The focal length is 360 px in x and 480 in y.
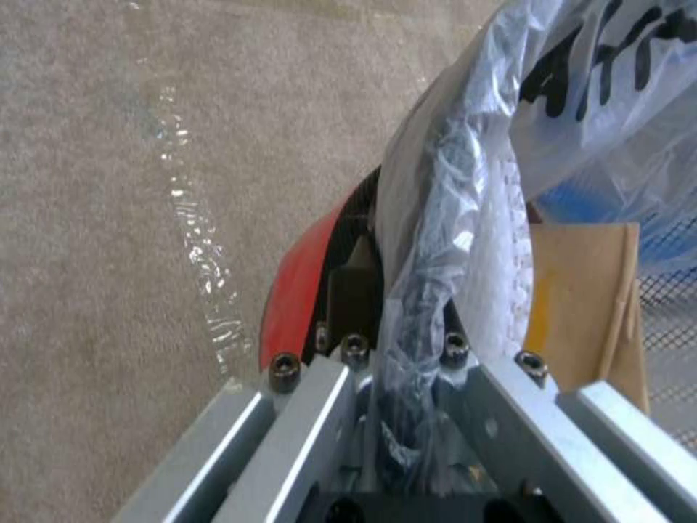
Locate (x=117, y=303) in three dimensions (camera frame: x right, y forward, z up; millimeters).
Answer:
(-260, 393, -38)

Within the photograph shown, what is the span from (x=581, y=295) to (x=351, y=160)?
1.690 ft

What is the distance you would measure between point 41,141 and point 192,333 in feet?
0.80

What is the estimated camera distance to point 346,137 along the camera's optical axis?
25.86 inches

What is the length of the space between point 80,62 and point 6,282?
0.792 ft

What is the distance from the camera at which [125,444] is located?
0.35m

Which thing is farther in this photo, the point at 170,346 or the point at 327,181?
the point at 327,181

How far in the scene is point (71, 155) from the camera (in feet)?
1.38

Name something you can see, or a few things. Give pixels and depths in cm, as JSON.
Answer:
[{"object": "tan carton", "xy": [580, 304], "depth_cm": 16.0}]

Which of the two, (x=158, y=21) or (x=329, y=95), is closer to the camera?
(x=158, y=21)

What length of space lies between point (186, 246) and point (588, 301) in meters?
0.43

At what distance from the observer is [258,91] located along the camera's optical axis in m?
0.59

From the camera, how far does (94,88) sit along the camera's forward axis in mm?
462

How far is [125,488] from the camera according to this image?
1.120ft

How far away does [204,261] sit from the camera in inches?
17.93

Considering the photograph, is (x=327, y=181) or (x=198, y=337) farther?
(x=327, y=181)

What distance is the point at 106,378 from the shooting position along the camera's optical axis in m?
0.36

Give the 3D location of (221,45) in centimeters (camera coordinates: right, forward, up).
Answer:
(-21.6, 58.9, 26.6)
